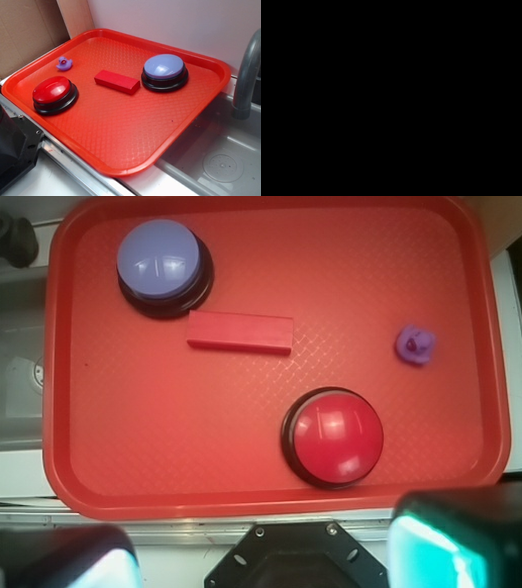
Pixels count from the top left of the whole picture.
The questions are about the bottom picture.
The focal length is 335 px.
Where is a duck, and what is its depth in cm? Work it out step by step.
Location: (415, 345)
Edge pixels: (396, 339), (432, 351)
Span in the image = sqrt((432 - 396)^2 + (351 - 339)^2) = 38 px
True span: about 3.4 cm
Depth = focal length * true span / span in the image = 335 * 3.4 / 38 = 30.0 cm
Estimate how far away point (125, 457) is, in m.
0.29
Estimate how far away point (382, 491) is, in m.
0.28
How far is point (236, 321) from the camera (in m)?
0.29
